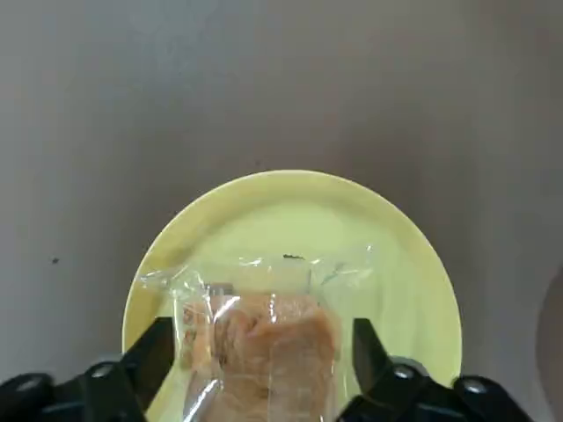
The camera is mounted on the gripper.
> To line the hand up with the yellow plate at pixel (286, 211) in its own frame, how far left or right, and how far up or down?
right: 0.9cm; up: 4.7cm
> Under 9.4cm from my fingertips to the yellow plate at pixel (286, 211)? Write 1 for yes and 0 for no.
1
